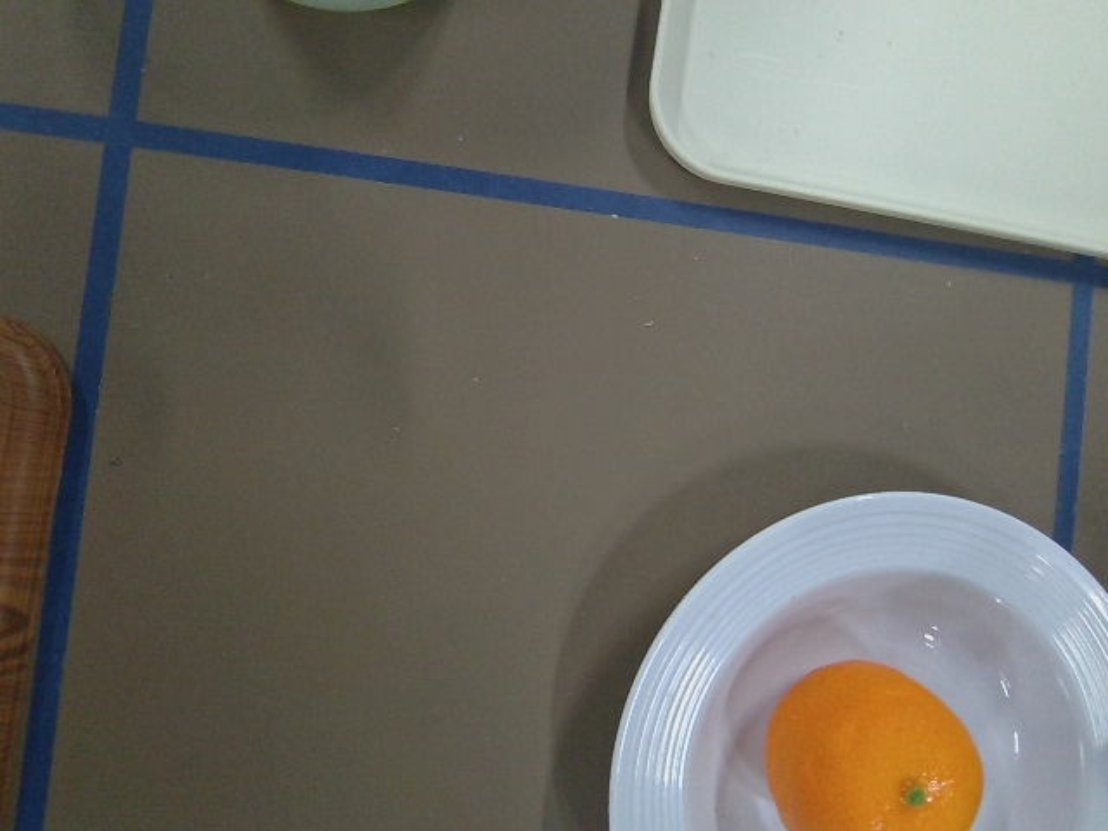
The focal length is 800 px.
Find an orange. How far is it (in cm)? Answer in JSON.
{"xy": [868, 753], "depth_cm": 28.0}
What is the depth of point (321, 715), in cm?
30.7
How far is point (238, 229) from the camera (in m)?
0.308
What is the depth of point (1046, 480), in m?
0.346
